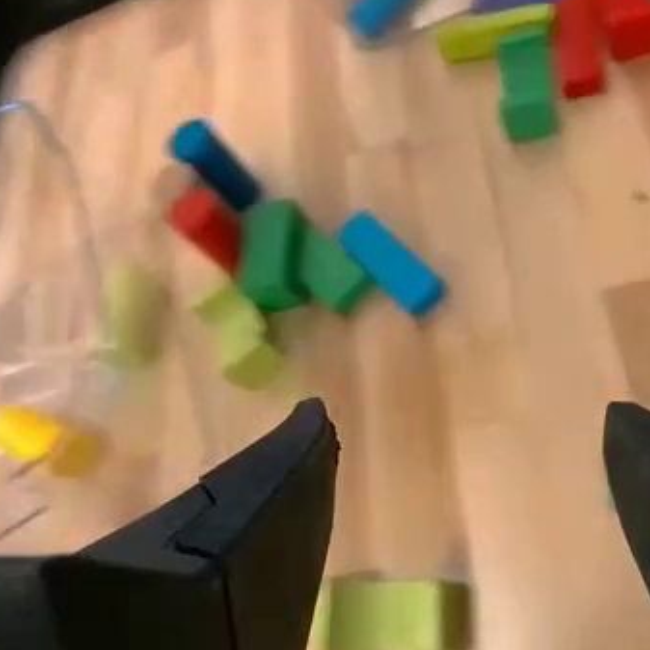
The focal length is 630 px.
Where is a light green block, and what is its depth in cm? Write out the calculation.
Location: (469, 33)
Endpoints: (437, 43), (549, 25)
Size in pixels = √((549 - 437)² + (43 - 25)²) = 113 px
Real size ≈ 7.3 cm
Distance = focal length × real size / size in pixels = 630 × 7.3 / 113 = 40.7 cm
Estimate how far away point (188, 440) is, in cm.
36.4
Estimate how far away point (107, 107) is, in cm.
53.5
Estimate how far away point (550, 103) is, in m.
0.35
